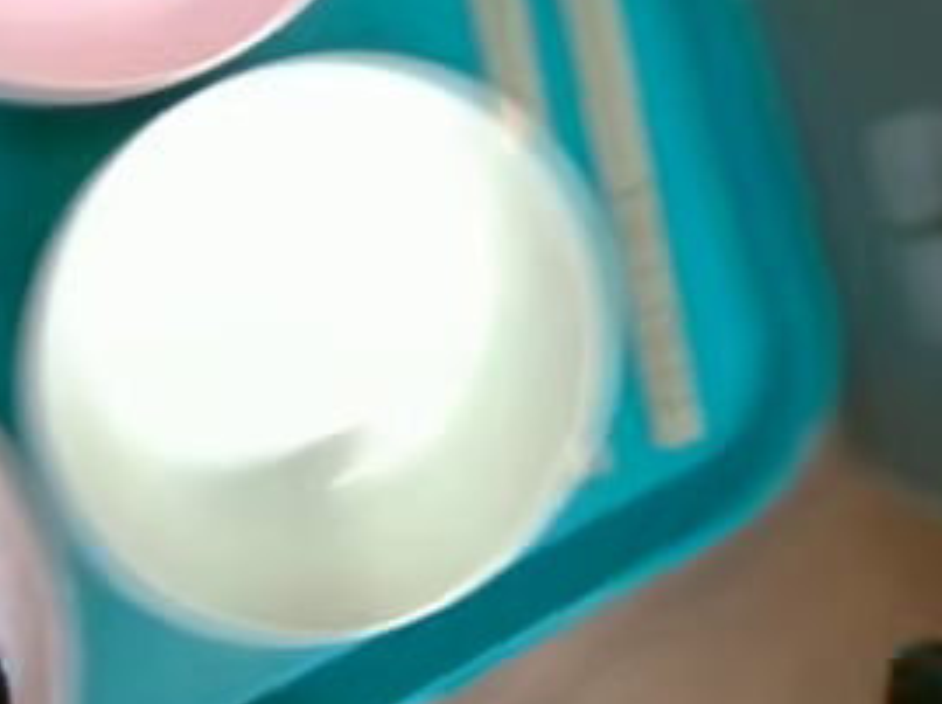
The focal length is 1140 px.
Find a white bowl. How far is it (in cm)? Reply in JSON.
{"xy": [323, 330], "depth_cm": 25.8}
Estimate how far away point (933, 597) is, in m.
0.36
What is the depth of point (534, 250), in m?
0.25
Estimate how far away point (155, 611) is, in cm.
27.5
